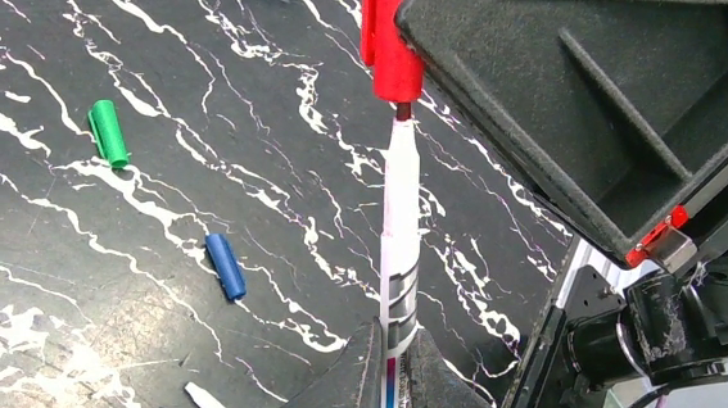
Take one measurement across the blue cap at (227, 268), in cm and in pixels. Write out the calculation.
Physical size ≈ 4.3 cm
Edge pixels: (213, 234), (239, 298)
Size in the image = √((239 − 213)² + (298 − 234)²) = 69 px
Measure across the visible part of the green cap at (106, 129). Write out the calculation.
Physical size ≈ 4.2 cm
Edge pixels: (98, 102), (117, 167)
Size in the image = √((117 − 98)² + (167 − 102)²) = 68 px
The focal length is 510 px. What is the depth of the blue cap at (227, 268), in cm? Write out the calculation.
Distance from the camera = focal length × physical size / size in the image = 510 × 4.3 / 69 = 31.8 cm
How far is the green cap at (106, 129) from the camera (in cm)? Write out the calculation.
Distance from the camera = focal length × physical size / size in the image = 510 × 4.2 / 68 = 31.5 cm
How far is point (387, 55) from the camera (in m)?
0.104
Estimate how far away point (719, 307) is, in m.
0.217
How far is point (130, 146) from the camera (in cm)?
31.1
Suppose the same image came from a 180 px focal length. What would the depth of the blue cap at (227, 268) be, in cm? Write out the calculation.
Distance from the camera = focal length × physical size / size in the image = 180 × 4.3 / 69 = 11.2 cm
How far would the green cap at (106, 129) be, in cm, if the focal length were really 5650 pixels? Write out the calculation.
Distance from the camera = focal length × physical size / size in the image = 5650 × 4.2 / 68 = 349.0 cm
